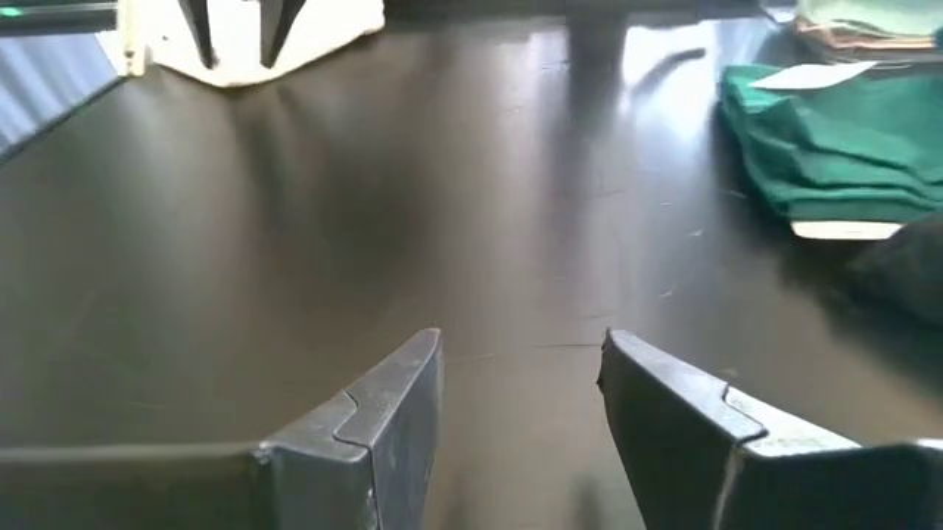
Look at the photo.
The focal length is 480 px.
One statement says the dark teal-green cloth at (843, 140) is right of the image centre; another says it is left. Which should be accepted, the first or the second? the first
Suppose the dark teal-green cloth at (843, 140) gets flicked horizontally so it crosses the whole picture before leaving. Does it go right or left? left
